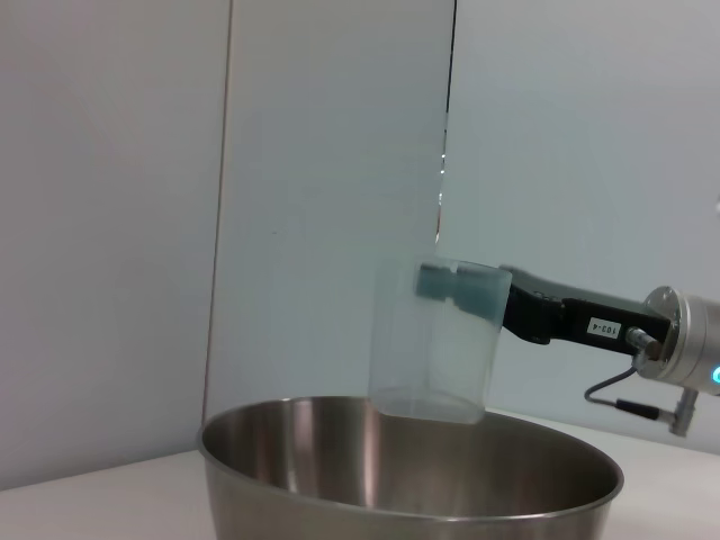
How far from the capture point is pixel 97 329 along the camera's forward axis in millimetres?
553

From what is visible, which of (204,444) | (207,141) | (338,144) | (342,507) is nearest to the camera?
(342,507)

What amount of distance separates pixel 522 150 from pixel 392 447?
1.832ft

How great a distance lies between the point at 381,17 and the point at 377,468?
22.67 inches

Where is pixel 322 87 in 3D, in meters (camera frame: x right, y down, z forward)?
(-0.033, -0.201, 0.743)

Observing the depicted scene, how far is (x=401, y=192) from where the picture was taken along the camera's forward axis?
87.1cm

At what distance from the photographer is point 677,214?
2.575 feet

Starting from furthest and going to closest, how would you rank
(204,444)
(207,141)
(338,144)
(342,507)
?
1. (338,144)
2. (207,141)
3. (204,444)
4. (342,507)

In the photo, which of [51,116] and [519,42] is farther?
[519,42]

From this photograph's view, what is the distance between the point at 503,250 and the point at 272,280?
13.49 inches

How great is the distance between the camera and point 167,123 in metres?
0.59

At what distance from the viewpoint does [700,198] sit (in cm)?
77.3

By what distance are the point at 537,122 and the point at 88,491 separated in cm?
66.7

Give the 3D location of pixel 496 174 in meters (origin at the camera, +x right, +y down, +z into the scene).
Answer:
(0.190, -0.129, 0.906)

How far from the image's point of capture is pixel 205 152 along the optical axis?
0.62 metres

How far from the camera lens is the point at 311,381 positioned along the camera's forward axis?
29.81 inches

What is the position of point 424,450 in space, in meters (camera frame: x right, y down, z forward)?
(0.046, 0.113, 0.438)

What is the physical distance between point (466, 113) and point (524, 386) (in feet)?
1.22

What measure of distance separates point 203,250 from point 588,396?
0.49 meters

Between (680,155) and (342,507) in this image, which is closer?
(342,507)

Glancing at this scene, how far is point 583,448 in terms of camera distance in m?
0.38

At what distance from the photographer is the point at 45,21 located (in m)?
0.51

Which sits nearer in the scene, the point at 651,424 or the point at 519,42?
the point at 651,424
